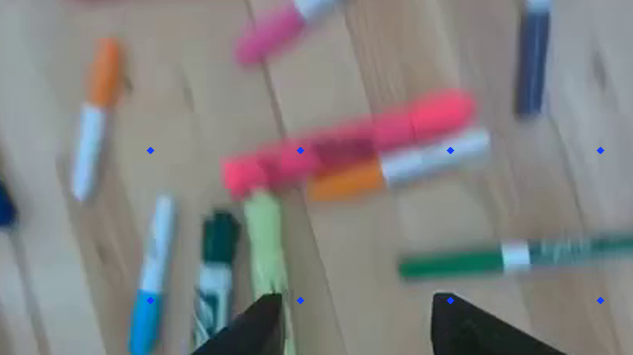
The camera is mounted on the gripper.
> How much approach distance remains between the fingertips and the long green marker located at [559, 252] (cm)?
11.3
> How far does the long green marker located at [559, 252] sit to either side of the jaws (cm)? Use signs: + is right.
+10.1
